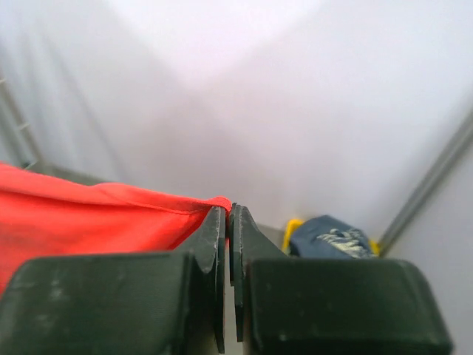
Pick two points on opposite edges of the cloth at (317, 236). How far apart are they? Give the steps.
True size ~ 20.6 cm
Edges: (291, 236), (367, 237)
Size in pixels = sqrt((367 - 291)**2 + (237 - 236)**2) = 76 px
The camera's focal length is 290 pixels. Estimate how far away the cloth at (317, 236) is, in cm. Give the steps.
Depth = focal length * true size / size in pixels = 290 * 20.6 / 76 = 78.6 cm
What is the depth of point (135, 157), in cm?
85.7
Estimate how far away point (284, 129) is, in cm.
65.8
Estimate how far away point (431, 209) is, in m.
0.61
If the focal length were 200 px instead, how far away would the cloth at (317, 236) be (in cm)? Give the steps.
Depth = focal length * true size / size in pixels = 200 * 20.6 / 76 = 54.2 cm
